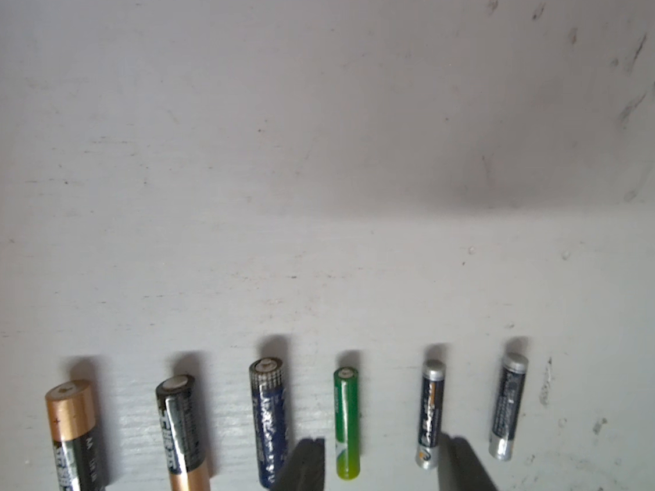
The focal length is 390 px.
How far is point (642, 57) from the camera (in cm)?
15.1
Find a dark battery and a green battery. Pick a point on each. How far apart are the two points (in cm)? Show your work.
Dark battery: at (514, 365), depth ≈ 16.1 cm
Green battery: at (348, 452), depth ≈ 16.0 cm
Difference in the image plane ≈ 7.6 cm
Depth difference = 16.1 − 16.0 = 0.1 cm
Total distance = √(difference in the image plane² + depth difference²) = √(7.6² + 0.1²) = 7.6 cm
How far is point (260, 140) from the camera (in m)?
0.146
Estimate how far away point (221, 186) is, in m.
0.148
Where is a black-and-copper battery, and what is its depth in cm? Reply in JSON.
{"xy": [72, 418], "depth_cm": 14.6}
